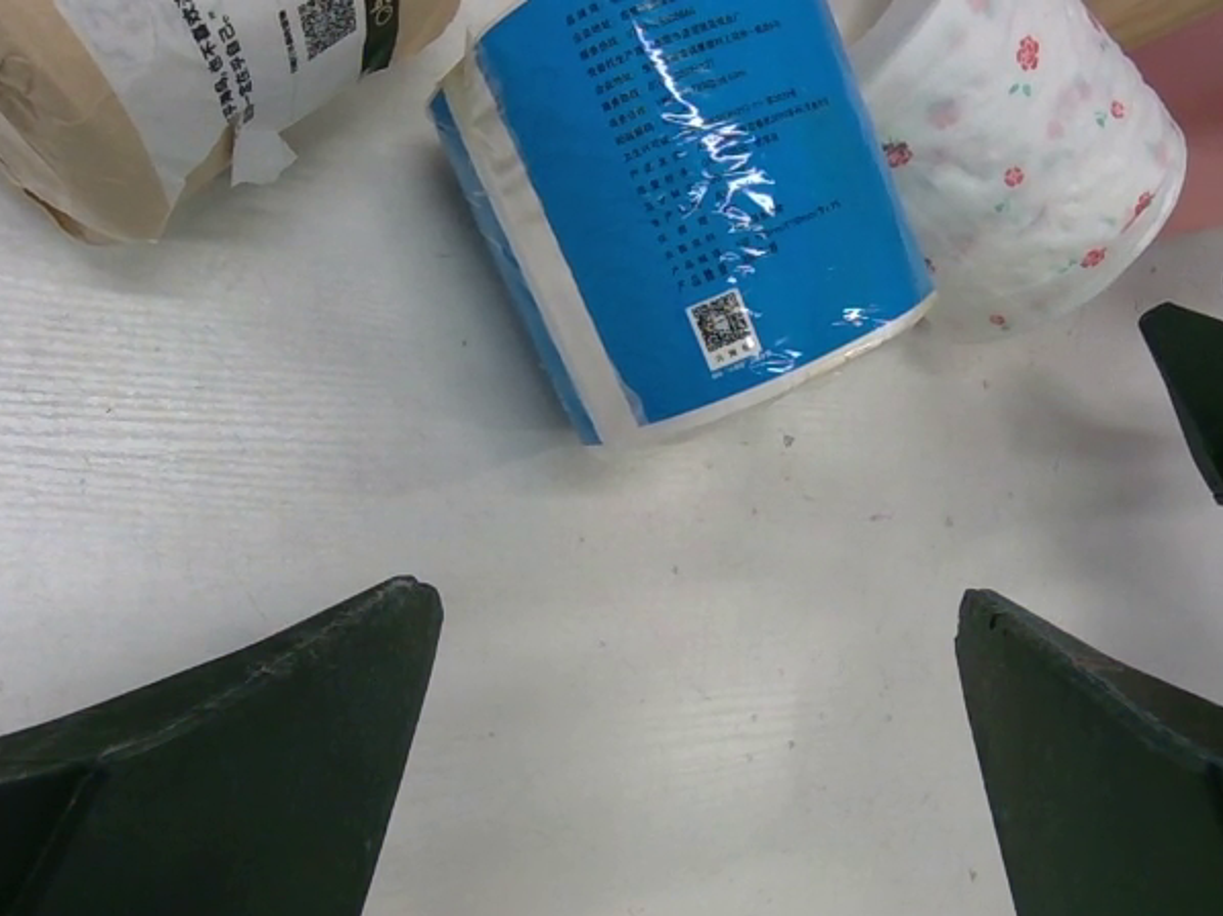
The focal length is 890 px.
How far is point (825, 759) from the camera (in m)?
0.344
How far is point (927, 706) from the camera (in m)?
0.376
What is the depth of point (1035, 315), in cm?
31.7
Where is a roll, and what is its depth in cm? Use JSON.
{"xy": [659, 131], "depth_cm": 19.4}
